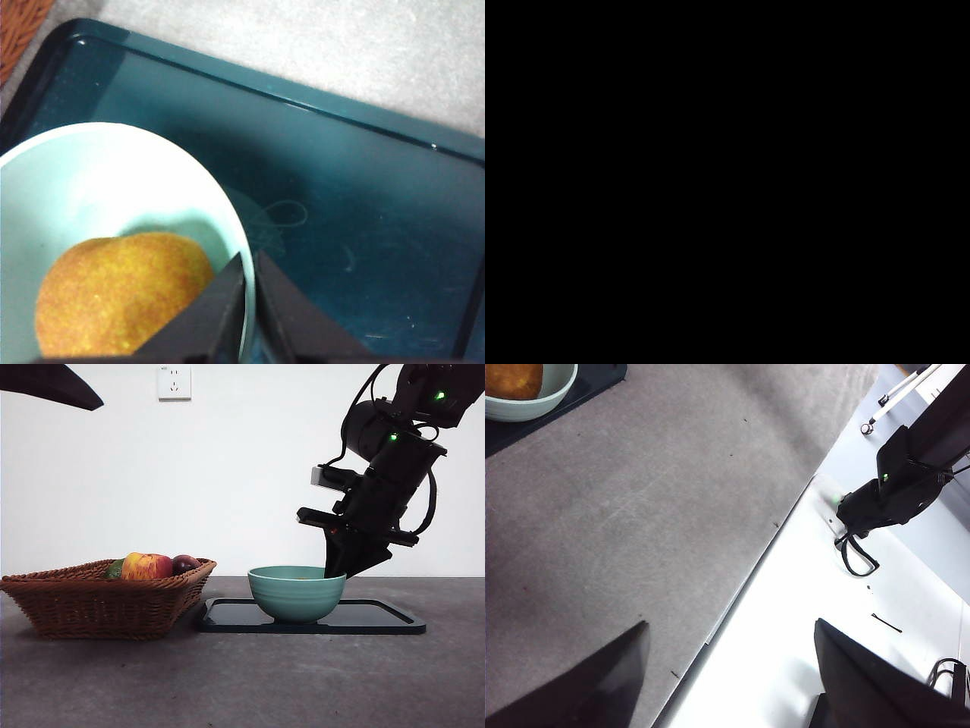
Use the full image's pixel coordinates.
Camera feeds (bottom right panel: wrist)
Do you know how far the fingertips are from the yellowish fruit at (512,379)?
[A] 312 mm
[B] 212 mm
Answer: [A] 312 mm
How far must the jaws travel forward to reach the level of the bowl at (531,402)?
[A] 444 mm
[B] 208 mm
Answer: [B] 208 mm
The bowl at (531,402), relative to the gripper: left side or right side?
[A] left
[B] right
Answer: [A] left
